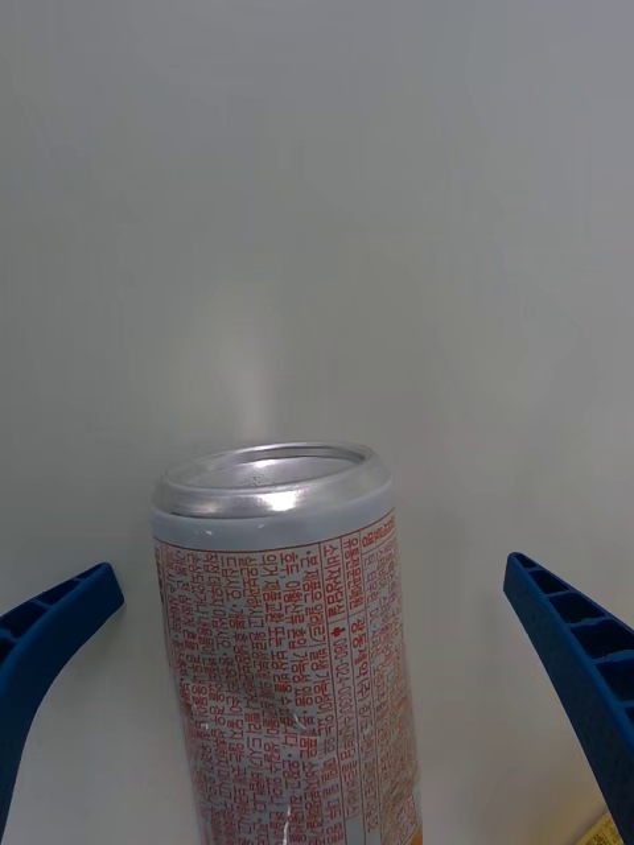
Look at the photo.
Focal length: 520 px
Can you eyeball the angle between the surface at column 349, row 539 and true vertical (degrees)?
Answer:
65°
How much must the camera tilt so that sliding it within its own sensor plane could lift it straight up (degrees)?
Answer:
78°
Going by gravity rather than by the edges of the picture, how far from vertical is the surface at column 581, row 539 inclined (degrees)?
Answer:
90°
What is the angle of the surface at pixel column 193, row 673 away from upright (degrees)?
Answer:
62°
